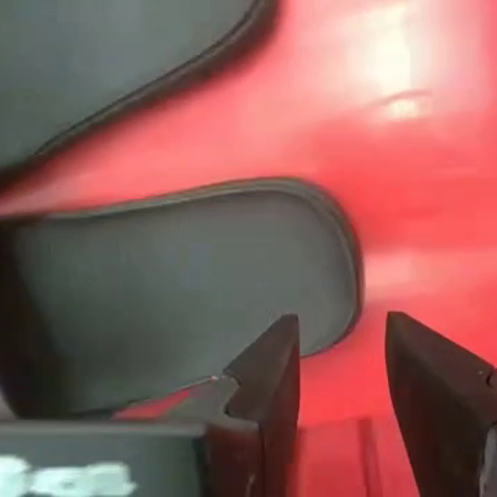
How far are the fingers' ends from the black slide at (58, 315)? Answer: 14.5 cm
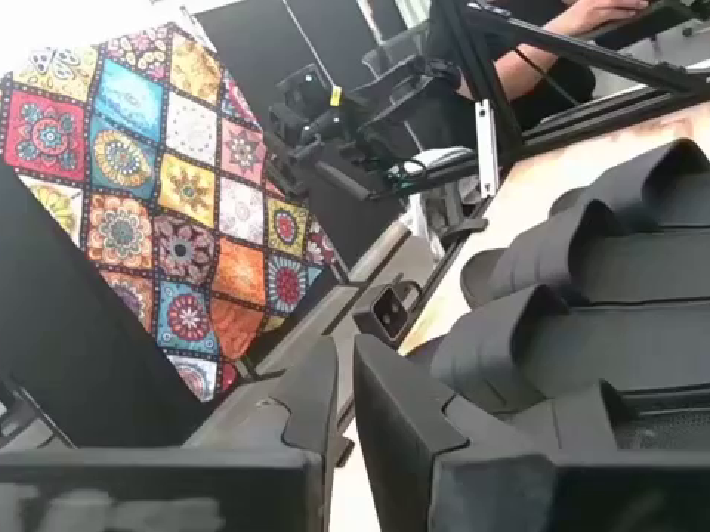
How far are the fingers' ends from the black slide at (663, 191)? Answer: 39.7 cm
